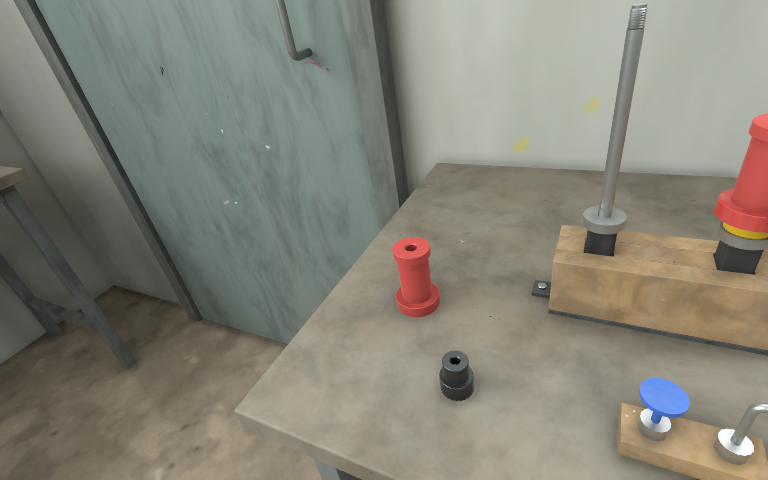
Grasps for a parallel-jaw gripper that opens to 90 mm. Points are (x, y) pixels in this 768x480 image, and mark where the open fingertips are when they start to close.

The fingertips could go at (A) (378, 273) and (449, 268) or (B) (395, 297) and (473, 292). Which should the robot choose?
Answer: A

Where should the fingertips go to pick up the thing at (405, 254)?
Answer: [[386, 274], [440, 267]]

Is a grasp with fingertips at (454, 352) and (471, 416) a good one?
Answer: Yes

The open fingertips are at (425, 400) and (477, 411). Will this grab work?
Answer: No

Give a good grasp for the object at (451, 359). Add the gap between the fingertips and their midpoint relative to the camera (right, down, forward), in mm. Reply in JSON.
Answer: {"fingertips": [[428, 383], [485, 382]], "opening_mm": 53, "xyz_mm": [68, 134, 389]}

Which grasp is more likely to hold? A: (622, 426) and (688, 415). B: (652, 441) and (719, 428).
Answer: A

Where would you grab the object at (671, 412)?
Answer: [[617, 403], [696, 439]]

